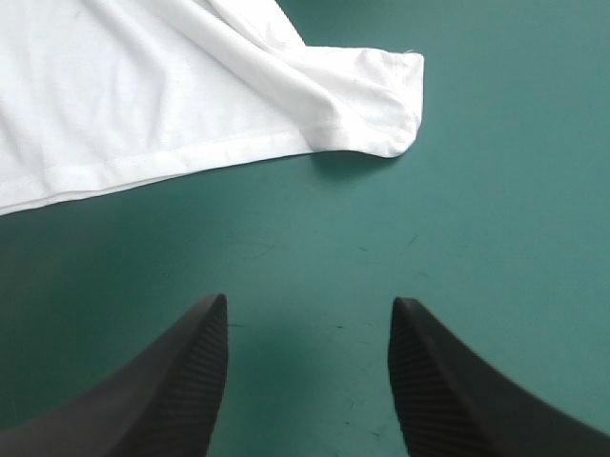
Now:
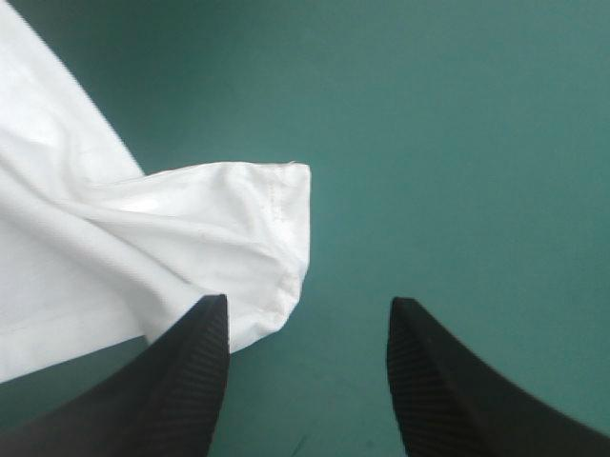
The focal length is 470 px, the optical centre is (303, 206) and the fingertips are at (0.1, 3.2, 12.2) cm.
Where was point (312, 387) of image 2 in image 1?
[423, 198]
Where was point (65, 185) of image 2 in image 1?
[270, 42]
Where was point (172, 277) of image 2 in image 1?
[337, 100]
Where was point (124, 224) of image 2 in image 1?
[306, 67]
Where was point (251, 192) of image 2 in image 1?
[383, 68]
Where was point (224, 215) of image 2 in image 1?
[367, 74]
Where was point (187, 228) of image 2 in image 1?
[345, 75]
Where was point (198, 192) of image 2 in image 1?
[349, 61]
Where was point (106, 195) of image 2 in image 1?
[294, 51]
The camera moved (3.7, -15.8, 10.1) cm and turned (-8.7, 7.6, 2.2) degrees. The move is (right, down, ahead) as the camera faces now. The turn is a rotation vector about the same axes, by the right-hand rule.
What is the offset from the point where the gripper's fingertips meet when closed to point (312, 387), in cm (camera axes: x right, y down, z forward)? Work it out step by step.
Match in image 1: (423, 198)
Lens distortion: small
Without the rotation = (423, 198) rotated by (8.7, -7.6, -2.2) degrees = (358, 123)
Disparity in y = 123 - 387 = -264 px
Pixels from centre = 123 - 206 = -83 px
Depth = (focal length * move down - pixels from centre * move ahead) / disparity = (470 * (-15.8) - (-83) * 10.1) / (-264) = (-7426 - (-838.3)) / (-264) = -6587.7 / (-264) = 25.0 cm
Right of the camera = (x - centre x) * depth / focal length = (312 - 303) * 25.0 / 470 = 0.5 cm
Down from the camera = (y - centre y) * depth / focal length = (387 - 206) * 25.0 / 470 = 9.6 cm
Offset = (right, down, depth) - fingertips = (0.5, 9.6, 25.0) - (0.1, 3.2, 12.2) = (0.4, 6.4, 12.8) cm
If I closed now, would that point be between the fingertips? no
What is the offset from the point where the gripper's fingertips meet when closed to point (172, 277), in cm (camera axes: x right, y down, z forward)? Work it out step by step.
Match in image 1: (337, 100)
Lens distortion: small
Without the rotation = (337, 100) rotated by (8.7, -7.6, -2.2) degrees = (269, 22)
Disparity in y = 22 - 277 = -255 px
Pixels from centre = 22 - 206 = -184 px
Depth = (focal length * move down - pixels from centre * move ahead) / disparity = (470 * (-15.8) - (-184) * 10.1) / (-255) = (-7426 - (-1858.4)) / (-255) = -5567.6 / (-255) = 21.8 cm
Right of the camera = (x - centre x) * depth / focal length = (172 - 303) * 21.8 / 470 = -6.1 cm
Down from the camera = (y - centre y) * depth / focal length = (277 - 206) * 21.8 / 470 = 3.3 cm
Offset = (right, down, depth) - fingertips = (-6.1, 3.3, 21.8) - (0.1, 3.2, 12.2) = (-6.2, 0.1, 9.6) cm
If I closed now, would that point be between the fingertips? no
